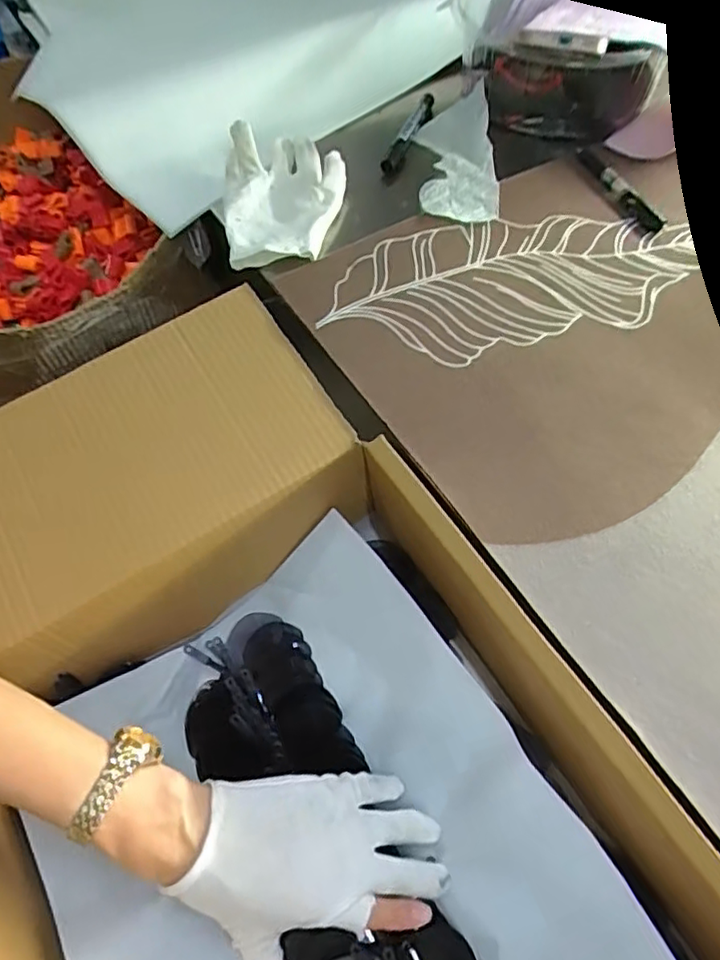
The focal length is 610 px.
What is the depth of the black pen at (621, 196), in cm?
56.9
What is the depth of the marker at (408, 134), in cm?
63.1
